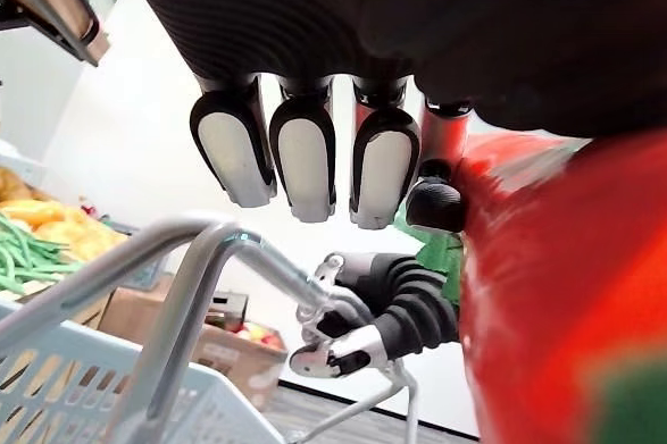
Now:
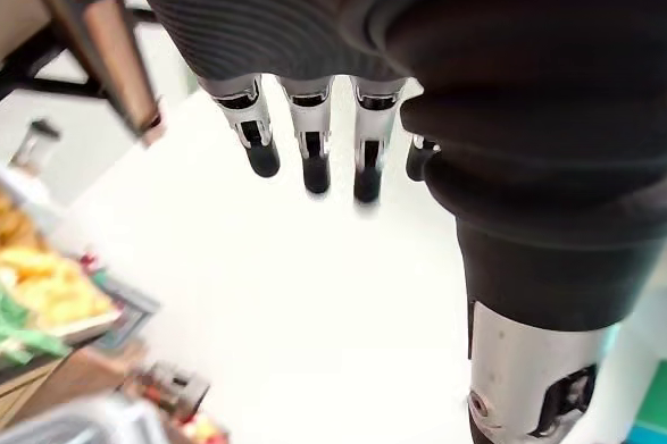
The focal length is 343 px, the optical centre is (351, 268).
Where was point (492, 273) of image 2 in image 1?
moved
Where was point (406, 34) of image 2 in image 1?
on the gripper
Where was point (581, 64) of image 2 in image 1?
on the gripper
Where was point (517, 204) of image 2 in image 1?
moved
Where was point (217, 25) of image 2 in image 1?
on the gripper
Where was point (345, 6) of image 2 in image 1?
on the gripper
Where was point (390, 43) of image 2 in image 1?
on the gripper
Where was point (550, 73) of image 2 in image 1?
on the gripper
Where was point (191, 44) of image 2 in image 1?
on the gripper
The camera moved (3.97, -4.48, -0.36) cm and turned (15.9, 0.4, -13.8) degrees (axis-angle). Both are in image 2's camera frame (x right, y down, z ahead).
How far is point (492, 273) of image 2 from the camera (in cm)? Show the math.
In image 1: it moved, so can't triangulate
Estimated depth ≈ 8.6 cm
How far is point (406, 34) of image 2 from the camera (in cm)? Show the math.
In image 1: it moves with the camera, so can't triangulate
Estimated depth ≈ 5.8 cm
